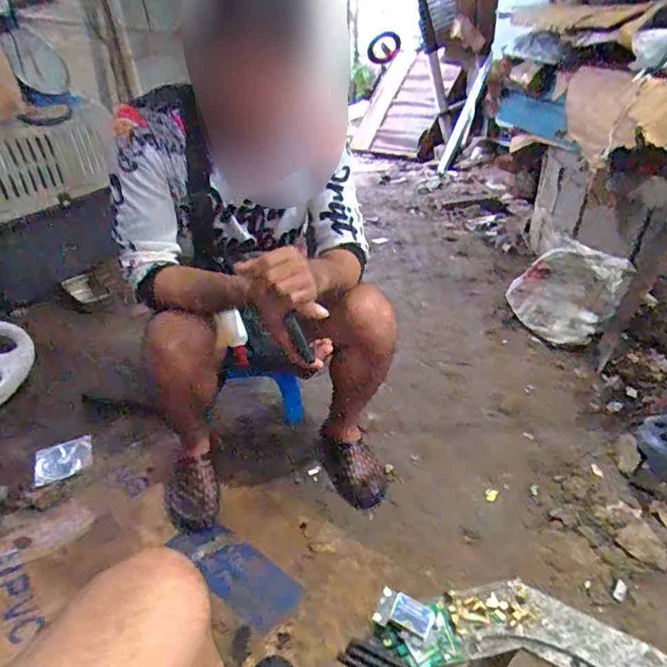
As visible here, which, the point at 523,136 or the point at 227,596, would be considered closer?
the point at 227,596

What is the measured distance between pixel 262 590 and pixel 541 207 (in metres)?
1.795

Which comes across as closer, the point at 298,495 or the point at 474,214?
the point at 298,495

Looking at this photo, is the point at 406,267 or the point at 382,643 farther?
the point at 406,267

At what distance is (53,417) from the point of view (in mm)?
1244

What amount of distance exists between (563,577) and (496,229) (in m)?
1.715

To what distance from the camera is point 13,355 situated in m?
1.307

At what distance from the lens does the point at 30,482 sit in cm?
113.7

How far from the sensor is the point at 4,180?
4.950ft

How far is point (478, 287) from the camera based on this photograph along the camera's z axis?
6.707ft

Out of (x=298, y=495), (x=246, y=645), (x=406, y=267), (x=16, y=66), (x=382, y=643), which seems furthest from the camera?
(x=406, y=267)

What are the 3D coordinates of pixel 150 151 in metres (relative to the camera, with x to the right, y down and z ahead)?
(-0.289, -0.288, 0.817)

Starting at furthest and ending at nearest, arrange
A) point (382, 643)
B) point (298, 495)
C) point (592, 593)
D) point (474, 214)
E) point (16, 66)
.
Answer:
point (474, 214) → point (16, 66) → point (298, 495) → point (592, 593) → point (382, 643)

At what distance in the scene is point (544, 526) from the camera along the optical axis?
3.739 feet

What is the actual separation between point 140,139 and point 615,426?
4.452 feet

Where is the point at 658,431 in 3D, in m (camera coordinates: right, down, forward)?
(0.818, 0.246, 1.301)

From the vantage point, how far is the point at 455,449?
4.365 ft

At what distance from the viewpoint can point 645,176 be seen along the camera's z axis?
1.578 meters

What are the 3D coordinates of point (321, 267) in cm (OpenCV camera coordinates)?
(-2.0, -10.9, 84.7)

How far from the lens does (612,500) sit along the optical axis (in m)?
1.203

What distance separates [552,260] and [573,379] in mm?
415

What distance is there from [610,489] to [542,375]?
42.0 cm

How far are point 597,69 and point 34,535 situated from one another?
82.48 inches
